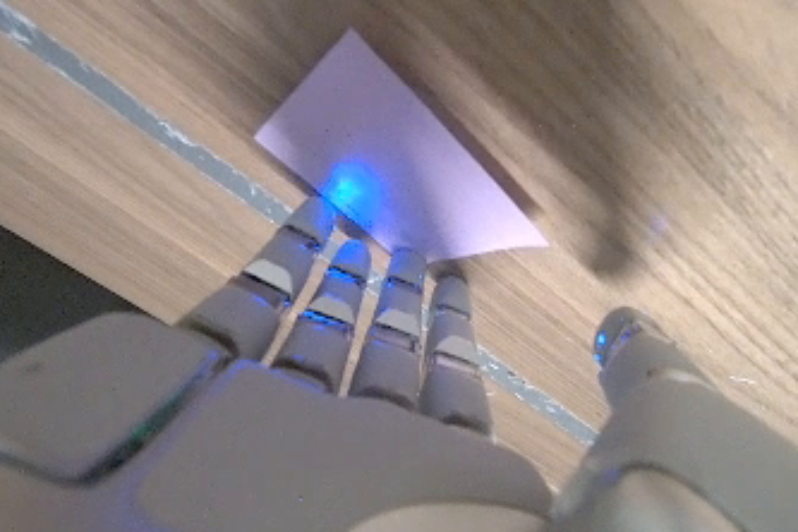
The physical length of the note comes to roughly 5.8 centimeters.
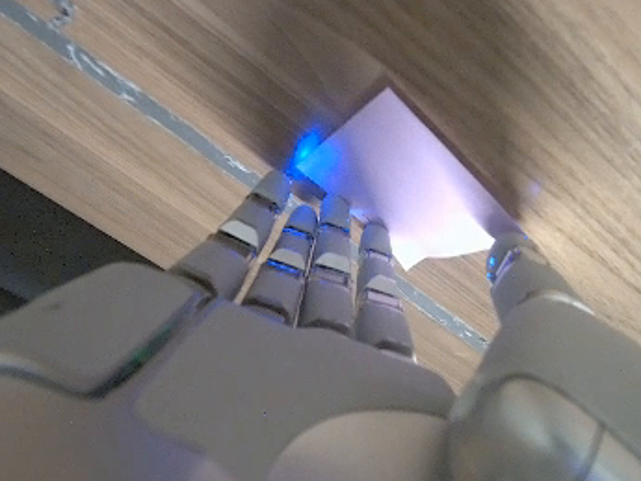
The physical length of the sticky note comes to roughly 7.1 centimeters.
